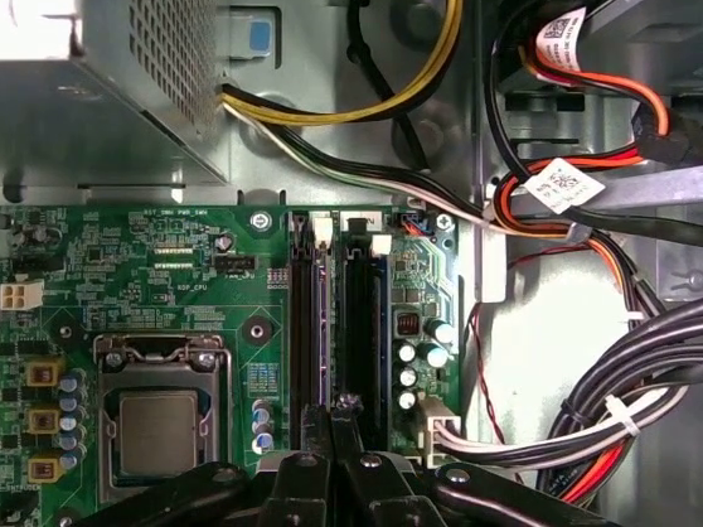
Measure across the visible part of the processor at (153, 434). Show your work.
Physical size ≈ 3.0 cm
Edges: (119, 434), (197, 434)
Size in pixels = 197 - 119 = 78 px
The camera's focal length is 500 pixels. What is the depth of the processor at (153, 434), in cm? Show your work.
Depth = focal length * physical size / size in pixels = 500 * 3.0 / 78 = 19.2 cm
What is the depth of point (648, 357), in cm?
14.6
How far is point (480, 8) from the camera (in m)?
0.207
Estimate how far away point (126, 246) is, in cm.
19.7
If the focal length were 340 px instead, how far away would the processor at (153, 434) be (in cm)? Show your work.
Depth = focal length * physical size / size in pixels = 340 * 3.0 / 78 = 13.1 cm
